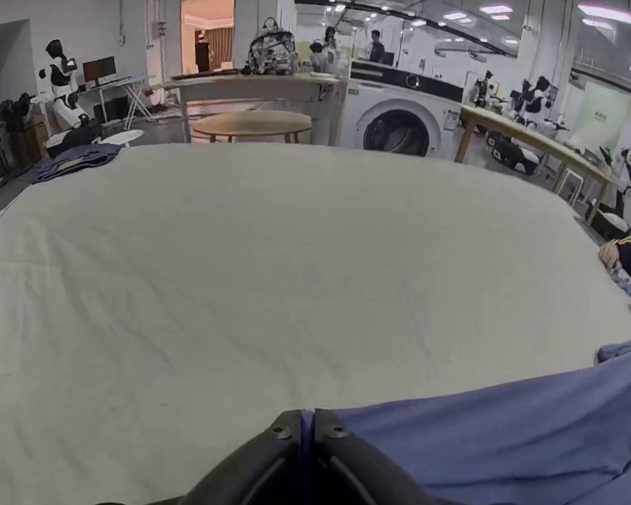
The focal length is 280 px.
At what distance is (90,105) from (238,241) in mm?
5644

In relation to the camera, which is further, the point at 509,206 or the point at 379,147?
the point at 379,147

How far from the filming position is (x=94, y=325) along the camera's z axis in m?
0.27

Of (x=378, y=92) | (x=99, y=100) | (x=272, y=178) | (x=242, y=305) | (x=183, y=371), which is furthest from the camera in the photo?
(x=99, y=100)

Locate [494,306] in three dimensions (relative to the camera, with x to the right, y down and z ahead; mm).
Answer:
(286, 76, 380)

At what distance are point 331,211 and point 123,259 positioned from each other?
372 millimetres

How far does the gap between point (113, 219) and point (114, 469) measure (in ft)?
1.43

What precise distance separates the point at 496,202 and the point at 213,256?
0.76 m

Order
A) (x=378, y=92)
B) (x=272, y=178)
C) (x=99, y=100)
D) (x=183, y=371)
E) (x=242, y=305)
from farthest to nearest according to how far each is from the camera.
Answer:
1. (x=99, y=100)
2. (x=378, y=92)
3. (x=272, y=178)
4. (x=242, y=305)
5. (x=183, y=371)

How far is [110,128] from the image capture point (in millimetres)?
3535

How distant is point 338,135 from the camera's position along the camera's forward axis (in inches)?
52.73

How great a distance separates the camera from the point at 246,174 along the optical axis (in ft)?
2.05

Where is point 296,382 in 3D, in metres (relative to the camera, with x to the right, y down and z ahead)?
(-0.018, 0.131, 0.260)

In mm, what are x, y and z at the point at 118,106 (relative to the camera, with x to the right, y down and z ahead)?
(-3469, -2796, 3815)

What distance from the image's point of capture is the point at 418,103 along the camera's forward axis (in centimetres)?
121.4

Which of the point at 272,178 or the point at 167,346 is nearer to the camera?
the point at 167,346

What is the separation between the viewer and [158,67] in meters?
4.40

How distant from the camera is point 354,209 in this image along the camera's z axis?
1.786 ft

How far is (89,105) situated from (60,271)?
553.8cm

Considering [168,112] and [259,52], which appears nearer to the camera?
[259,52]

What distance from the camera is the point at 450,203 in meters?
0.64

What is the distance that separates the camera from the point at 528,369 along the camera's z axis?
0.959ft

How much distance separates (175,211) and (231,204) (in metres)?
0.11
